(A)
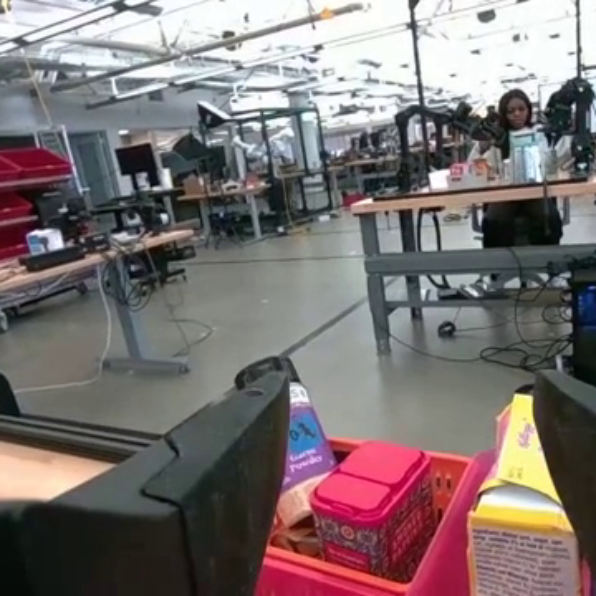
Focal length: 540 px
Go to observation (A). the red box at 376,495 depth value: 27.4cm
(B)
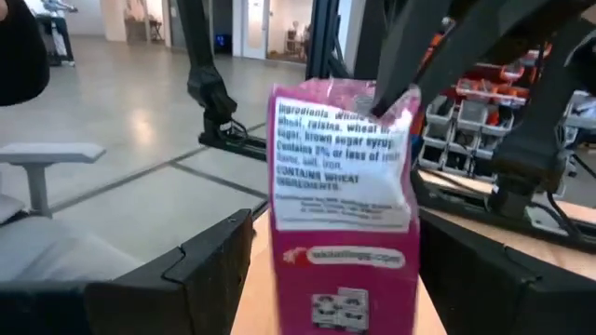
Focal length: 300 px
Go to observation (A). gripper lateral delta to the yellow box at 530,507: 5.0cm right
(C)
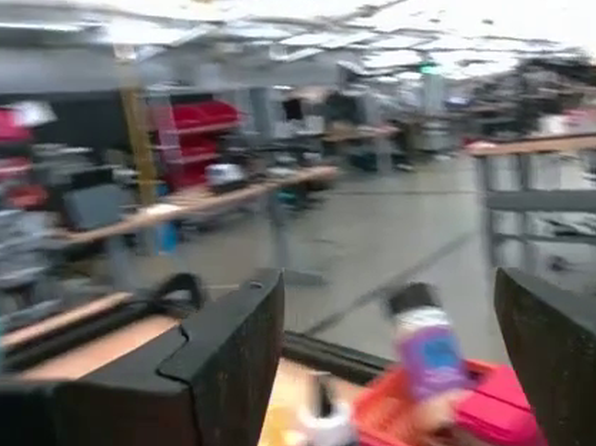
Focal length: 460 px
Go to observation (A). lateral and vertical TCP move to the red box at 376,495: 0.2cm left, then 13.4cm down
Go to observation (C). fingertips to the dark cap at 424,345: 26.3cm
